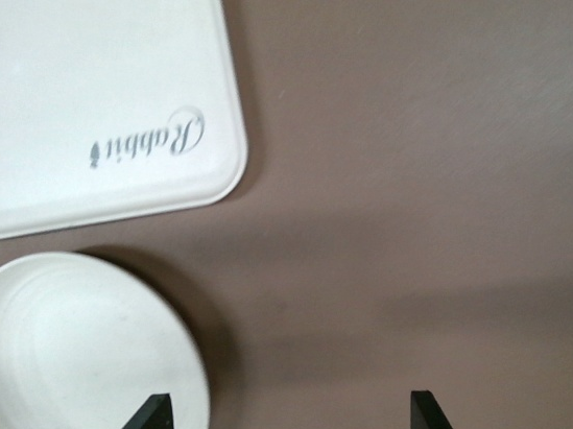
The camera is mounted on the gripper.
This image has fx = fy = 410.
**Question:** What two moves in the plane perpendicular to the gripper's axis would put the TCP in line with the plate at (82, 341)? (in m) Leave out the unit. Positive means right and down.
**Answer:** -0.169, 0.026

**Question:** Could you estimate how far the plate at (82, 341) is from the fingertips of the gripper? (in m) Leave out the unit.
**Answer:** 0.224

